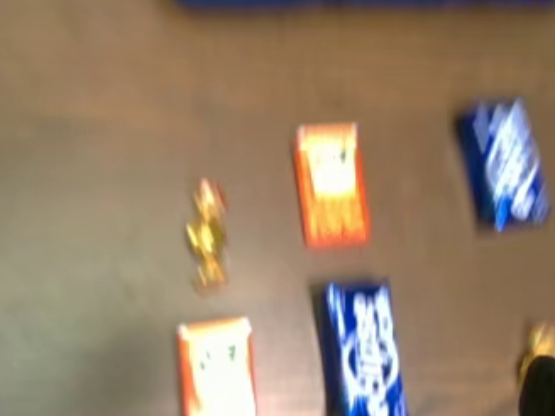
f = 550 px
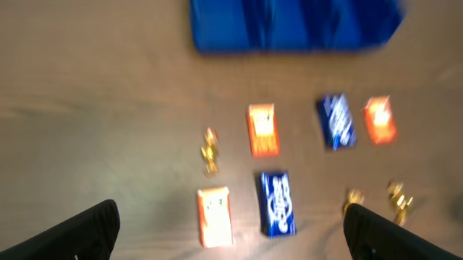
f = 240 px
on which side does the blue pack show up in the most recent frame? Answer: right
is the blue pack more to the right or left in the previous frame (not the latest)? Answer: right
